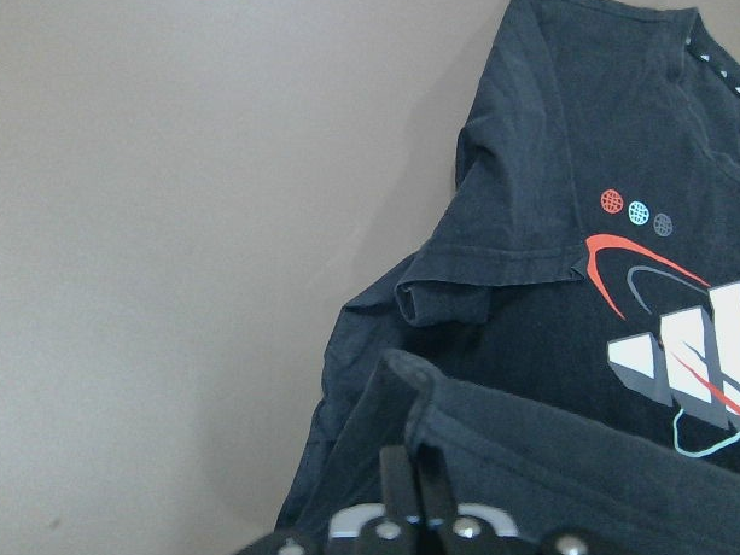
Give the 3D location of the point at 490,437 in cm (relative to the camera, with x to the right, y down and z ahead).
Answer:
(3.8, 5.0, 17.6)

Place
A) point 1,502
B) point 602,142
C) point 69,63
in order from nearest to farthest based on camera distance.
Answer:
point 1,502 < point 69,63 < point 602,142

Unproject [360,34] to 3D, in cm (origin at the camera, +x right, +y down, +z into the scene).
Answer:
(-0.6, -15.9, 36.6)

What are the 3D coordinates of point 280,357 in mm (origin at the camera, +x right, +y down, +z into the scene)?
(-48, 44, 305)

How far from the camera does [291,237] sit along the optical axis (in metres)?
0.319

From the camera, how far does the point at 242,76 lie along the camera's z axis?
340mm

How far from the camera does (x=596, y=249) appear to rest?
14.17 inches

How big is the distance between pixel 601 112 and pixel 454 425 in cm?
29.3

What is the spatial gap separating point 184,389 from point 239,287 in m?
0.060

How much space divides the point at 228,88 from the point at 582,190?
0.759 feet

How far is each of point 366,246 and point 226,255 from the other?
8.0 cm

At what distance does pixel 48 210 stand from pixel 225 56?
13.7cm

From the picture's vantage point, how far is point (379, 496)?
19.6 centimetres

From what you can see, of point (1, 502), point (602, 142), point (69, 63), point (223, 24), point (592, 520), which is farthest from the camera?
point (602, 142)

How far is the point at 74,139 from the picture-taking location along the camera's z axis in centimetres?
30.6

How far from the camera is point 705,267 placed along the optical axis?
0.383m

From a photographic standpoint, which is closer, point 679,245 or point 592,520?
point 592,520

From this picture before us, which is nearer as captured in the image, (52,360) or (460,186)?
(52,360)

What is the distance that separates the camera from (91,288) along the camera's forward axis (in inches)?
11.29

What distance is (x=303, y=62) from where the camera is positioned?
0.351 m

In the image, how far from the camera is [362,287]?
1.061ft

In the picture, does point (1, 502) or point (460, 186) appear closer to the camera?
point (1, 502)

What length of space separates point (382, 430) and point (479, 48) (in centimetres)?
29.5
